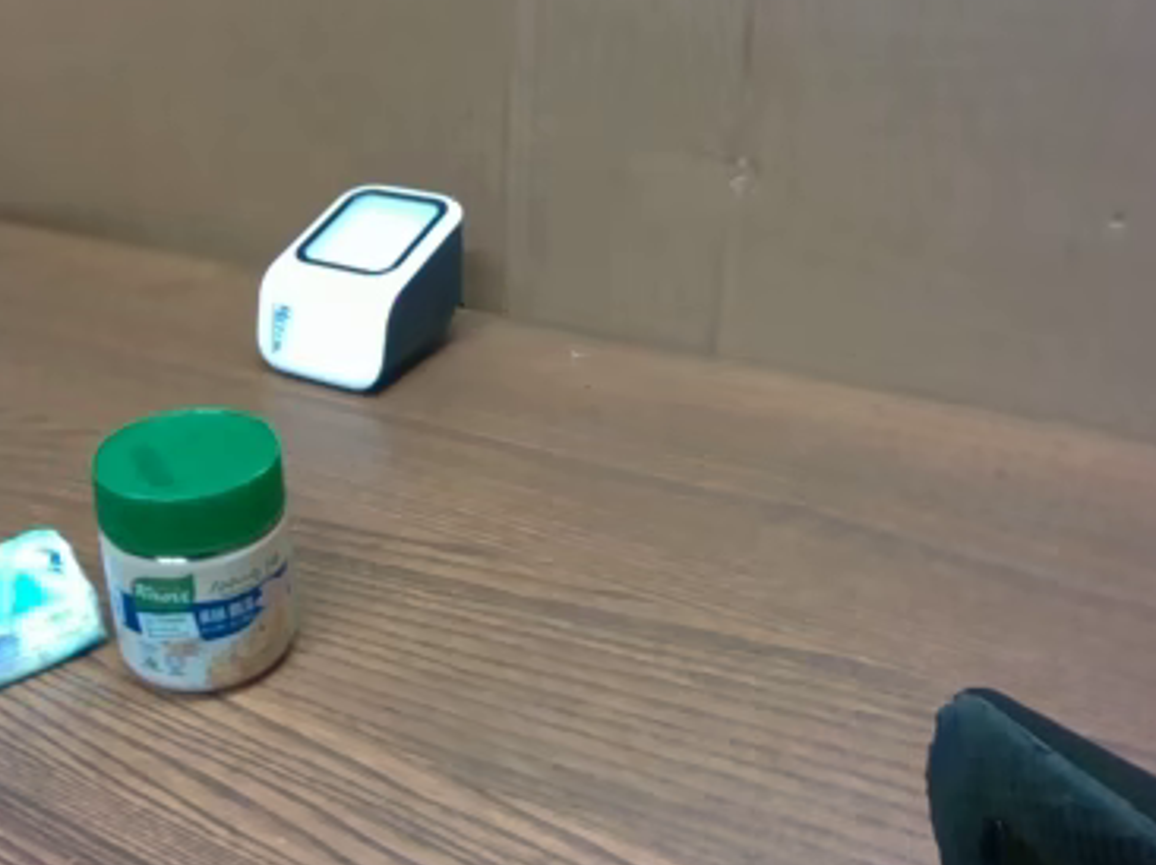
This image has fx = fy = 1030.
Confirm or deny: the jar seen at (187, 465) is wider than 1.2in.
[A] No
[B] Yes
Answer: [B]
